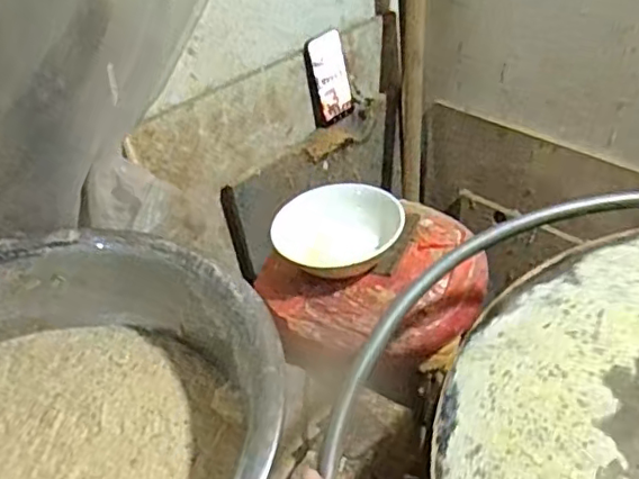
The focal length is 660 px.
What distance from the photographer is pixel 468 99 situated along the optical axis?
4.117ft

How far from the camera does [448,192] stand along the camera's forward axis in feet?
4.491

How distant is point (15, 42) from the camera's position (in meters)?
0.838

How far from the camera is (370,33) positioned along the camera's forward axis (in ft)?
4.072

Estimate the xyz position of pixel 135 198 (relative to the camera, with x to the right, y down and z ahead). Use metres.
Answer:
(-0.265, -0.059, 0.959)

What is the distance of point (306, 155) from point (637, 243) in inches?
25.44

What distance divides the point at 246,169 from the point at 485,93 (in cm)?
47.0

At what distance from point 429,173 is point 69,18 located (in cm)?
77.6

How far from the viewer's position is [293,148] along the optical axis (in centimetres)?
119.2

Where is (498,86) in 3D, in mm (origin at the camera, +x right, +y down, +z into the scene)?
(329, -282, 1201)

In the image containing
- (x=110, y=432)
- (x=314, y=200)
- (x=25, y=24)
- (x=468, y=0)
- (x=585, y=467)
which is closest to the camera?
(x=585, y=467)

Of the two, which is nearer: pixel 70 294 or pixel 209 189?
pixel 70 294

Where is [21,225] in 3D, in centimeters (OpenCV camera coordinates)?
(-42.0, -2.0, 94.4)

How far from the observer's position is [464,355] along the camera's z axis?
0.603m

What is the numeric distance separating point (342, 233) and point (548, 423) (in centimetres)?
45.6

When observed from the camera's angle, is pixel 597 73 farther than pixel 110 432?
Yes

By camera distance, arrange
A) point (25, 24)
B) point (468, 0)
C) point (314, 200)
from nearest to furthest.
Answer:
point (25, 24) → point (314, 200) → point (468, 0)

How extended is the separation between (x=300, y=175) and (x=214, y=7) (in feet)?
1.085

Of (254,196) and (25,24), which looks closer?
(25,24)

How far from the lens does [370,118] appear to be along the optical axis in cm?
129.1

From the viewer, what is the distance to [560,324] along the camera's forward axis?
0.622 meters

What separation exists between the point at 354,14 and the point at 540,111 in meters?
0.383

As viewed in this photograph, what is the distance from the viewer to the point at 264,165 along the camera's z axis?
1172 millimetres
